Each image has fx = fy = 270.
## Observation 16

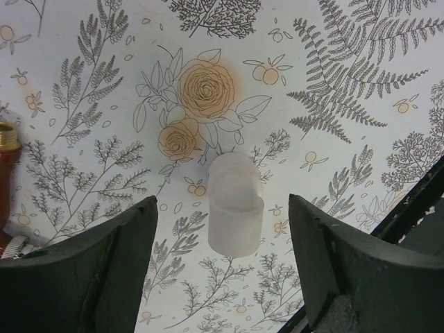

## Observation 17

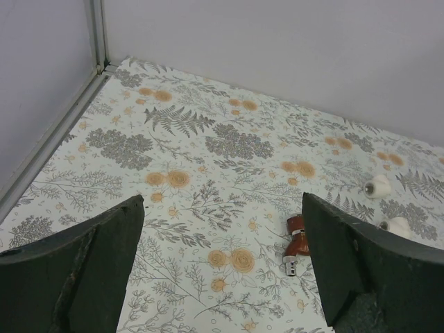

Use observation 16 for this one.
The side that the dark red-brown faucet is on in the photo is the left.
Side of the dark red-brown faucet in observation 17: right.
